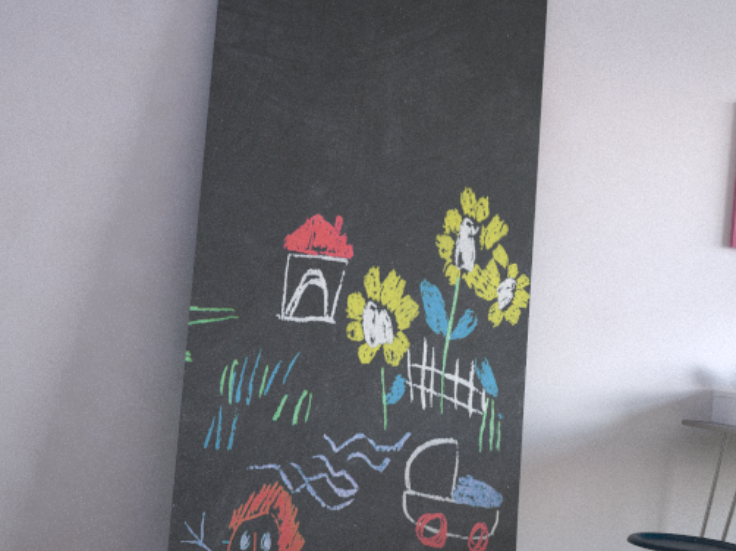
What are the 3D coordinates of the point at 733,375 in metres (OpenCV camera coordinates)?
(1.10, 0.30, 3.97)

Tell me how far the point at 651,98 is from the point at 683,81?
12 centimetres

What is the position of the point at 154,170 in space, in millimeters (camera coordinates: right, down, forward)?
(-593, -291, 3583)

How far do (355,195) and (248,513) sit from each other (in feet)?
3.01

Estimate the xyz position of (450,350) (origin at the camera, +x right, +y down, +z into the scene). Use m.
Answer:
(0.23, 0.21, 3.62)

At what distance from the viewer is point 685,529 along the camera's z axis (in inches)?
154

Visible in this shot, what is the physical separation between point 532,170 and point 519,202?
0.10m

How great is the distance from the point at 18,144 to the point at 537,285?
1.54 meters

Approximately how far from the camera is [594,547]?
12.7 feet

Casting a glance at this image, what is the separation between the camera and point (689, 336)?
12.9ft

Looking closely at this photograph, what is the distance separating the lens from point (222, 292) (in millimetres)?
3485

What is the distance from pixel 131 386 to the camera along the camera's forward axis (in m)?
3.55

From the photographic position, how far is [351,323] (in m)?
3.56

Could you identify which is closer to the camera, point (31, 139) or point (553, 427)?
point (31, 139)

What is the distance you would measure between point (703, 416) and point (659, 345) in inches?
10.1

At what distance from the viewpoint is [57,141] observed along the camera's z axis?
3523 mm

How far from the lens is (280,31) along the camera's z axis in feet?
11.9

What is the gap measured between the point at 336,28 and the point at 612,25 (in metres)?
0.85

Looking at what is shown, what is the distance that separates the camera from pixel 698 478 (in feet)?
12.9

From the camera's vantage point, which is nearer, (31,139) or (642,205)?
(31,139)

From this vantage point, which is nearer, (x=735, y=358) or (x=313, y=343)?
(x=313, y=343)
